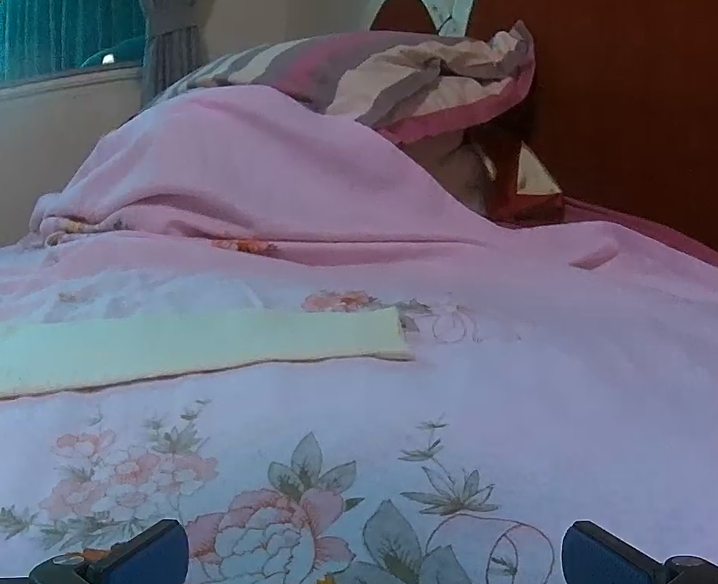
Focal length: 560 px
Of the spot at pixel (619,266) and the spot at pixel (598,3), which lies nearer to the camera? the spot at pixel (619,266)
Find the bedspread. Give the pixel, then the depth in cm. (645,395), 29.0 centimeters
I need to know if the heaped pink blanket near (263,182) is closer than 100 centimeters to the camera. yes
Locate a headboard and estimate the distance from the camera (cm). (682,90), 58.7 centimeters
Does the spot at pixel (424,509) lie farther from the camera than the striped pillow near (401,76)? no
